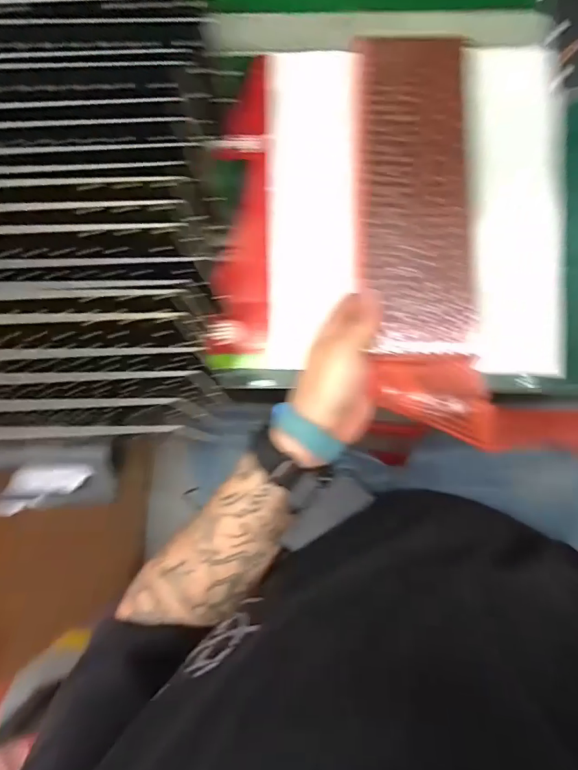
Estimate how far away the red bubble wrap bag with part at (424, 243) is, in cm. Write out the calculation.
Edge pixels: (403, 38), (434, 427)
Actual span ≈ 31.8 cm
Span in the image = sqrt((434 - 403)^2 + (427 - 38)^2) = 390 px
Focal length ≈ 440 px
Distance = focal length * actual span / span in the image = 440 * 31.8 / 390 = 35.9 cm
